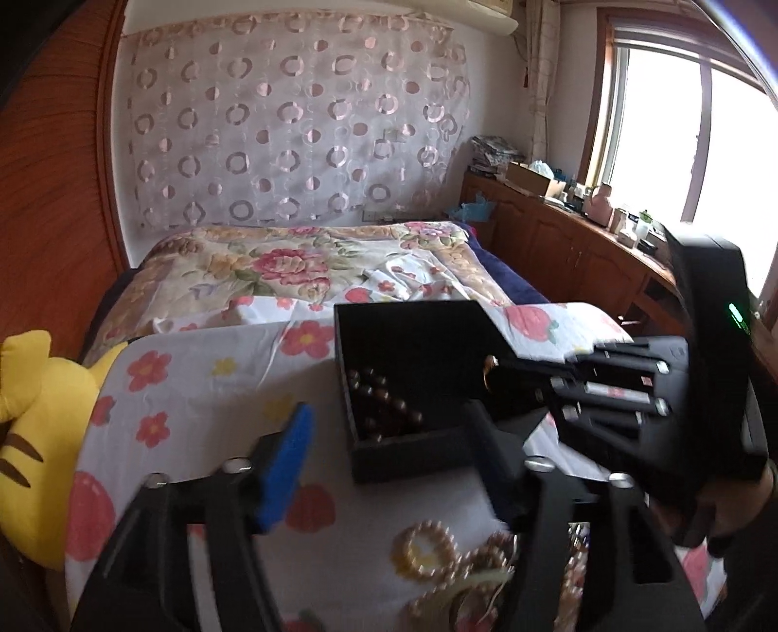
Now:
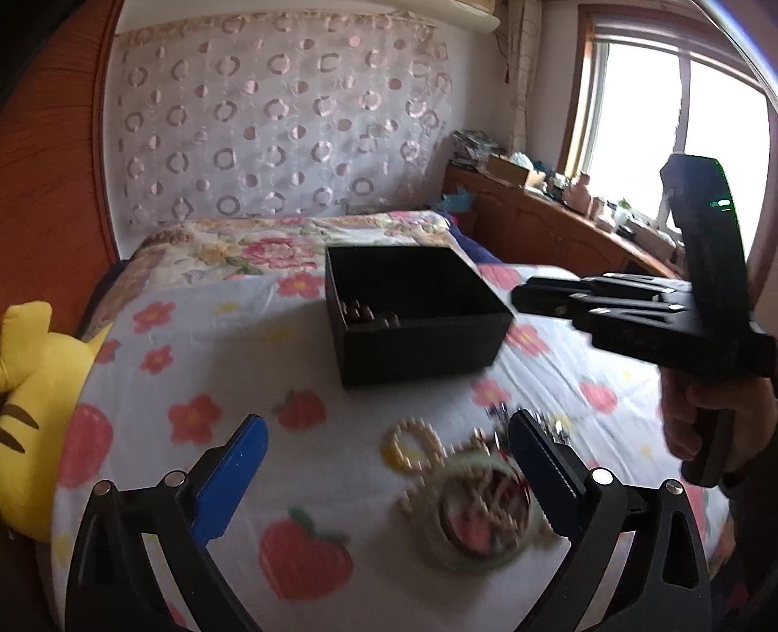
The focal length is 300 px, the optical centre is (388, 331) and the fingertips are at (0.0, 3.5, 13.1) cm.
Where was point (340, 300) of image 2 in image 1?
[349, 378]
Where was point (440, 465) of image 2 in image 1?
[453, 572]
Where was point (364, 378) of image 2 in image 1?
[376, 479]
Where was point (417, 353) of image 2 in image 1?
[438, 454]
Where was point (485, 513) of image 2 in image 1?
[493, 616]
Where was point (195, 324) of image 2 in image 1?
[190, 386]
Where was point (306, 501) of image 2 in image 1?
[316, 604]
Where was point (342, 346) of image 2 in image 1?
[352, 450]
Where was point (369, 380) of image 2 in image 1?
[382, 480]
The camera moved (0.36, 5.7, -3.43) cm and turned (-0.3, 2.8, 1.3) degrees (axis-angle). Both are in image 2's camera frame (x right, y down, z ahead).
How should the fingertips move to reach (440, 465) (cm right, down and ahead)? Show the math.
In image 1: (453, 572)
Lens distortion: too large to triangulate
Depth by eye ~ 15.6 cm
Right of the camera ~ 2.9 cm
Down from the camera ~ 7.6 cm
From the fingertips = (right, down, depth) - fingertips = (2.9, 7.6, 15.6) - (0.0, 3.5, 13.1) = (2.9, 4.1, 2.5) cm
Between the fingers? no
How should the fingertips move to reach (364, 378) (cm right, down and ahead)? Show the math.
In image 1: (376, 479)
Lens distortion: too large to triangulate
Depth by eye ~ 20.4 cm
Right of the camera = (x - centre x) * depth / focal length = (364 - 388) * 20.4 / 300 = -1.6 cm
Down from the camera = (y - centre y) * depth / focal length = (378 - 331) * 20.4 / 300 = 3.2 cm
From the fingertips = (right, down, depth) - fingertips = (-1.6, 3.2, 20.4) - (0.0, 3.5, 13.1) = (-1.6, -0.3, 7.3) cm
Between the fingers? no
